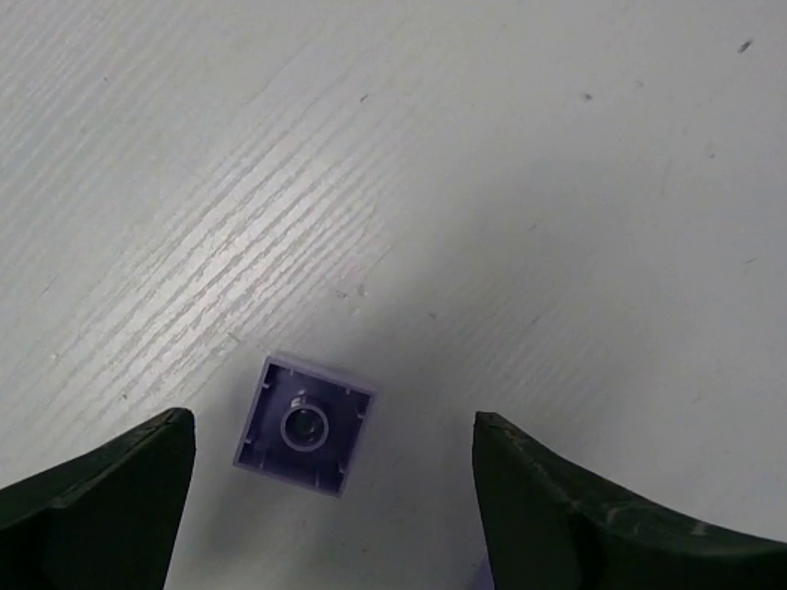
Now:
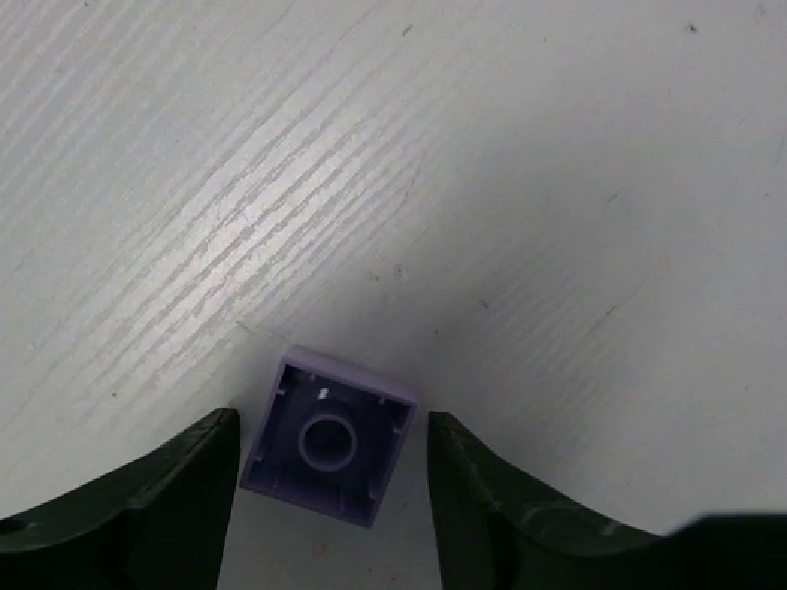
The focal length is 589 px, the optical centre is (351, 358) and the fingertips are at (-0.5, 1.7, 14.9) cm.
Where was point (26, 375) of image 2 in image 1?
[49, 381]
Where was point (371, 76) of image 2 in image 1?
[335, 134]
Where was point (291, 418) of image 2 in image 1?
[274, 408]
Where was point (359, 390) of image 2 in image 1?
[329, 383]
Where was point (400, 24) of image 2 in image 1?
[358, 93]
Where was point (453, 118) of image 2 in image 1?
[401, 167]
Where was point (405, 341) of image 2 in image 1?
[369, 346]
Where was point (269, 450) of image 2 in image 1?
[257, 434]
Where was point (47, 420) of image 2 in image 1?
[66, 418]
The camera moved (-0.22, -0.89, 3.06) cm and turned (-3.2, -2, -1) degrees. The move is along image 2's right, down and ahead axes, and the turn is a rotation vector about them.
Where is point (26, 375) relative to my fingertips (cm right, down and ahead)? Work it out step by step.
Match in image 1: (49, 381)
Lens distortion: small
Without the rotation = (49, 381) rotated by (3.2, 2, 1) degrees = (75, 343)
Parallax in x = 75 − 26 = 49 px
Pixels from centre = 75 − 351 = -276 px
Depth = (focal length × move right − pixels from centre × move ahead) / parallax = (589 × (-0.22) − (-276) × 3.06) / 49 = (-129.58 − (-844.56)) / 49 = 714.98 / 49 = 14.6 cm
Right of the camera = (x − centre x) × depth / focal length = (26 − 351) × 14.6 / 589 = -8.1 cm
Down from the camera = (y − centre y) × depth / focal length = (375 − 358) × 14.6 / 589 = 0.4 cm
From the fingertips = (right, down, depth) − fingertips = (-8.1, 0.4, 14.6) − (-0.5, 1.7, 14.9) = (-7.6, -1.3, -0.3) cm
Would the fingertips close on that exact spot? no
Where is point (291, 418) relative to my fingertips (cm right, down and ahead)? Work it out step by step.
Match in image 1: (274, 408)
Lens distortion: small
Without the rotation = (274, 408) rotated by (3.2, 2, 1) degrees = (294, 374)
Parallax in y = 374 − 418 = -44 px
Pixels from centre = 374 − 358 = 16 px
Depth = (focal length × move down − pixels from centre × move ahead) / parallax = (589 × (-0.89) − 16 × 3.06) / (-44) = (-524.21 − 48.96) / (-44) = -573.17 / (-44) = 13.0 cm
Right of the camera = (x − centre x) × depth / focal length = (291 − 351) × 13.0 / 589 = -1.3 cm
Down from the camera = (y − centre y) × depth / focal length = (418 − 358) × 13.0 / 589 = 1.3 cm
From the fingertips = (right, down, depth) − fingertips = (-1.3, 1.3, 13.0) − (-0.5, 1.7, 14.9) = (-0.8, -0.4, -1.9) cm
Would the fingertips close on that exact spot? maybe
